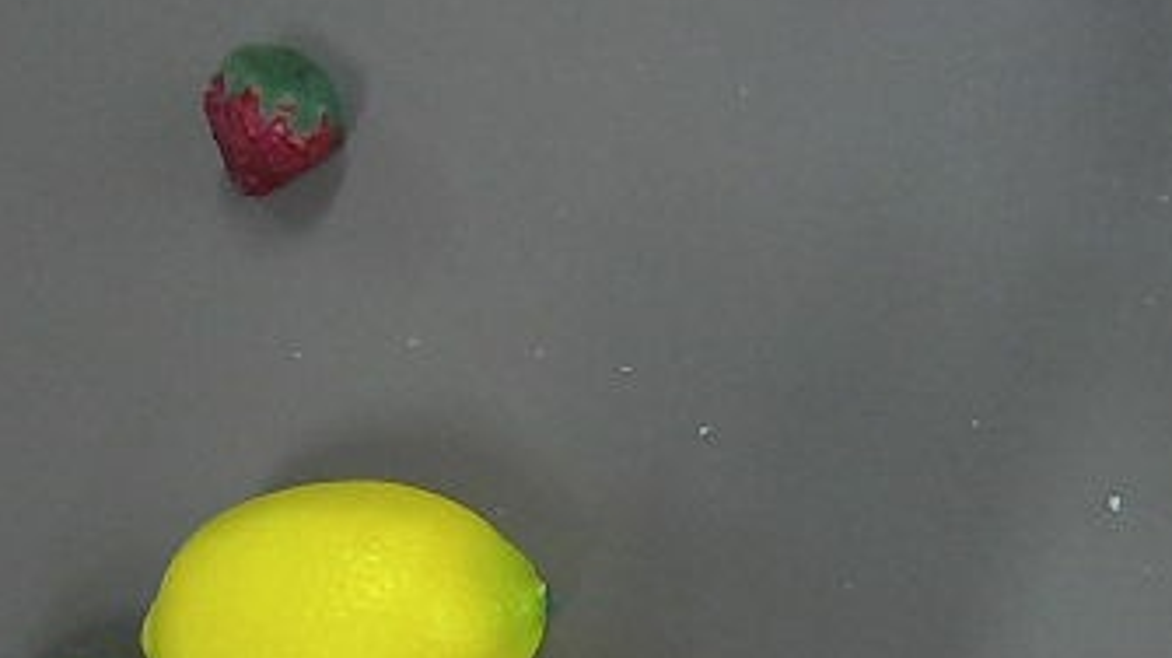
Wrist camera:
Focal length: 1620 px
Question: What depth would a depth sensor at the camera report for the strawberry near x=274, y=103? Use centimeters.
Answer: 38.4

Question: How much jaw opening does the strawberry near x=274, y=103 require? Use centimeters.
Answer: 3.1

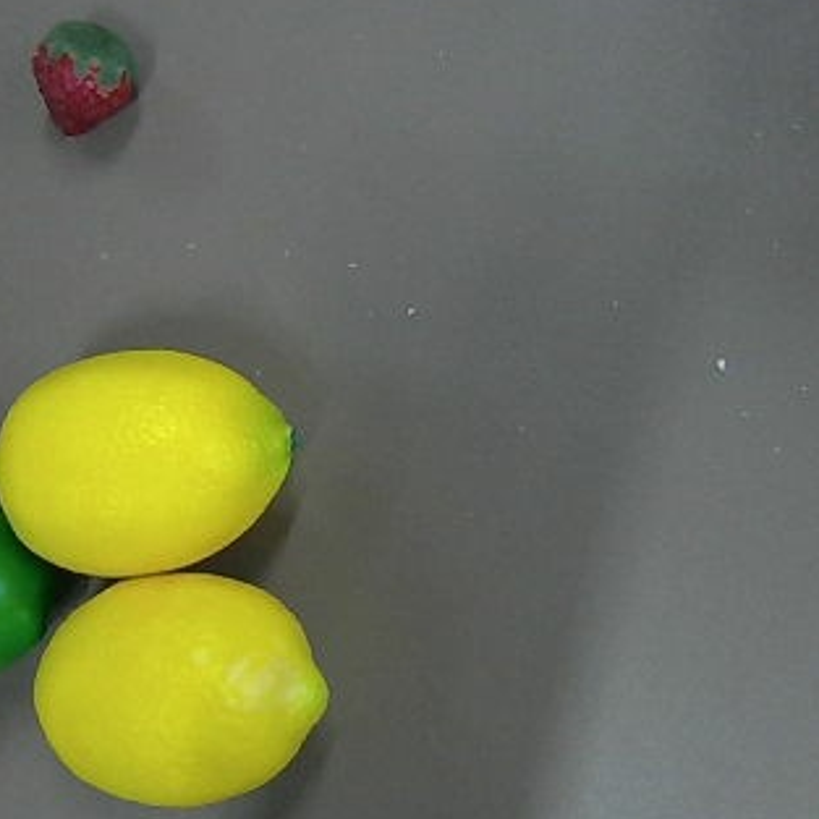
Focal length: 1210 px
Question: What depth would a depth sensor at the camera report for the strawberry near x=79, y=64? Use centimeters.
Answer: 37.9

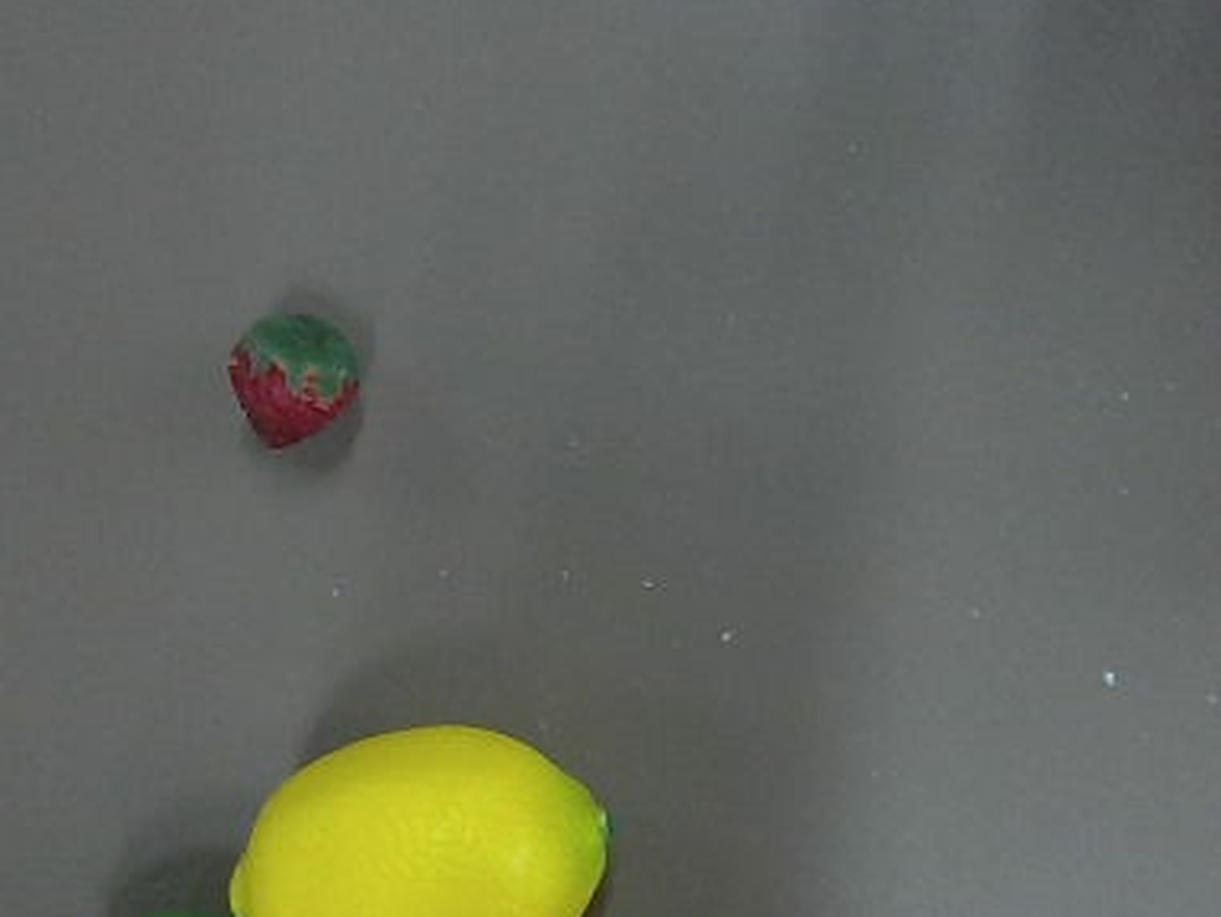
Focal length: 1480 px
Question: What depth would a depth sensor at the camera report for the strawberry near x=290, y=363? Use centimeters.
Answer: 37.5

